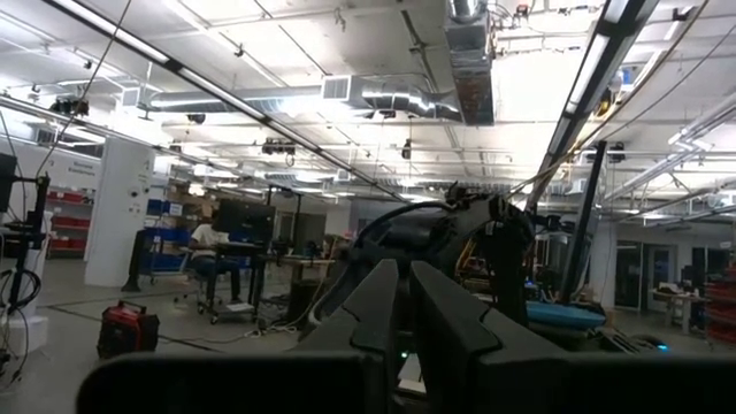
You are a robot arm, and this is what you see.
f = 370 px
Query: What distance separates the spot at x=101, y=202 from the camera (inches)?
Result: The distance from the camera to the spot at x=101, y=202 is 195.5 in.
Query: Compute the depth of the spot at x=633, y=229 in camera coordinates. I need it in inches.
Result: From where the picture was taken, the spot at x=633, y=229 is about 206.8 in away.
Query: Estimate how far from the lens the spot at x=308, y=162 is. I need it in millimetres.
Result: From where the picture was taken, the spot at x=308, y=162 is about 6119 mm away.
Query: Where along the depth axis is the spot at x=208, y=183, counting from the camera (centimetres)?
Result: The camera sees the spot at x=208, y=183 at a depth of 600.5 cm.
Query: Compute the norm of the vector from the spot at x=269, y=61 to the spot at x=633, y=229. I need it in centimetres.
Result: The vector from the spot at x=269, y=61 to the spot at x=633, y=229 has a length of 533.3 cm.
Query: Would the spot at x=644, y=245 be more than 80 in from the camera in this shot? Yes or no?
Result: yes
